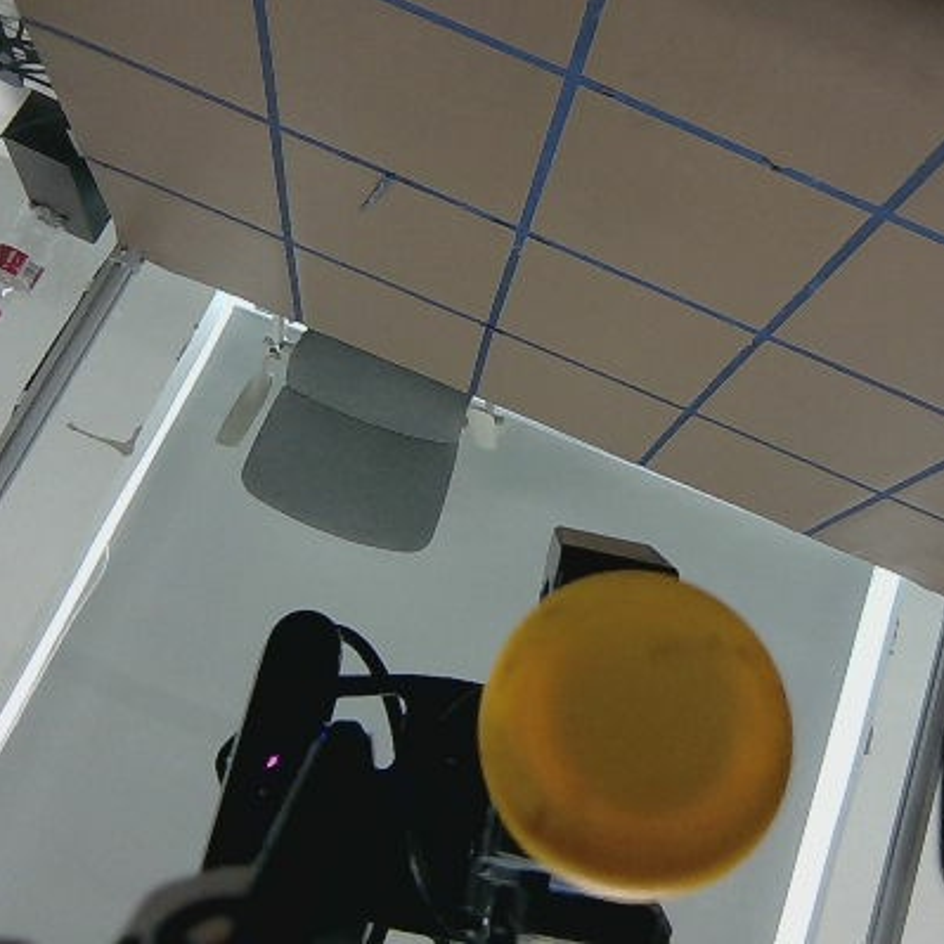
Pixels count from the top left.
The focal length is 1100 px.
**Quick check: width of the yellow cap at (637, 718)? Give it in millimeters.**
46 millimeters.

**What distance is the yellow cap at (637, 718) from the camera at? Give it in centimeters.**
16.0 centimeters.

